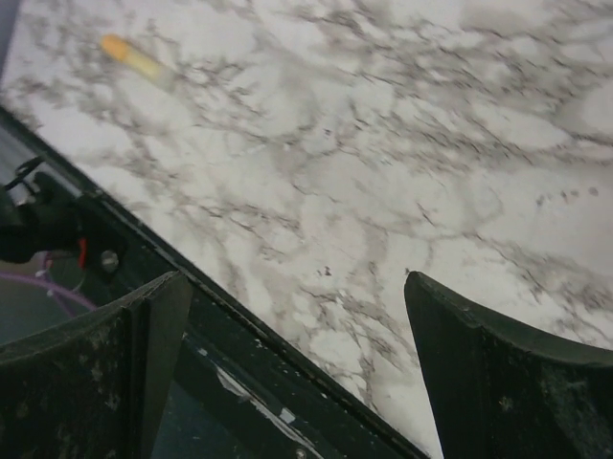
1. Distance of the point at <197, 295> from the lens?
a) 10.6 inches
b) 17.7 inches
b)
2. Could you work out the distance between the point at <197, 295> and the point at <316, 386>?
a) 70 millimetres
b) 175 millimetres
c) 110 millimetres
b)
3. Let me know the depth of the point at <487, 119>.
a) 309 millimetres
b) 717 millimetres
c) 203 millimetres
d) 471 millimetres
a)
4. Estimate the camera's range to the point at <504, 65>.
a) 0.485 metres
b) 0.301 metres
b)
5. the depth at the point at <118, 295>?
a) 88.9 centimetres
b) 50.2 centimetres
b)
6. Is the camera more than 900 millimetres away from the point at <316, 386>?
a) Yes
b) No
b)
